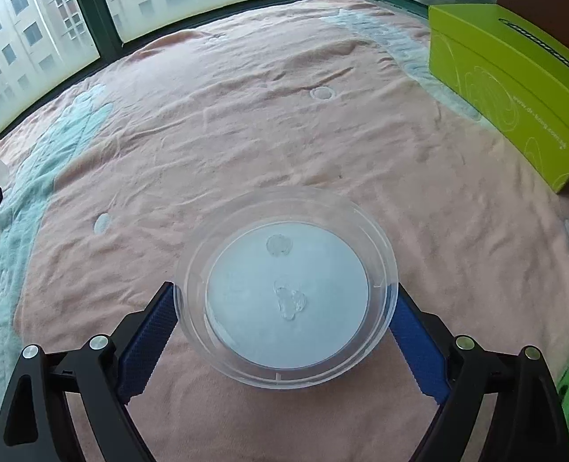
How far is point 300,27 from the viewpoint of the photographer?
13.81 inches

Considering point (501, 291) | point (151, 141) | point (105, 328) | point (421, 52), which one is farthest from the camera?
point (421, 52)

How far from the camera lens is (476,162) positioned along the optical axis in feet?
0.57

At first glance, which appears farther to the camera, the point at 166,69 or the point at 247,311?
the point at 166,69

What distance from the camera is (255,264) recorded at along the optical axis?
0.407ft

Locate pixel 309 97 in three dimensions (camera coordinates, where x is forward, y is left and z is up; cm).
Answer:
(23.7, -2.4, 12.6)

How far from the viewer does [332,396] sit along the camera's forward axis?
11.5cm

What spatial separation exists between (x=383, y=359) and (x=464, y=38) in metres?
0.28

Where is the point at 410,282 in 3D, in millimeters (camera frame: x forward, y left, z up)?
(138, -69, -29)

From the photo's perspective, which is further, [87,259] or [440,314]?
[87,259]

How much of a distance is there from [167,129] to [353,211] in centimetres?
20.6

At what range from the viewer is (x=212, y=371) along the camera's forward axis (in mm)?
128

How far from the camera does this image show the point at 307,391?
0.12 meters

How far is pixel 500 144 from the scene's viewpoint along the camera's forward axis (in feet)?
0.59

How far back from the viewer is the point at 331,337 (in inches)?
4.23

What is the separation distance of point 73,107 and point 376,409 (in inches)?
22.09

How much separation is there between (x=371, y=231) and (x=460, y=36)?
0.750ft

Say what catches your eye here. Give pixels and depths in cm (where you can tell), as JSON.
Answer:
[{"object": "blanket", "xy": [235, 123], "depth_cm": 22.8}, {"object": "green box", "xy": [515, 88]}, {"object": "round transparent container", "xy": [287, 283]}]
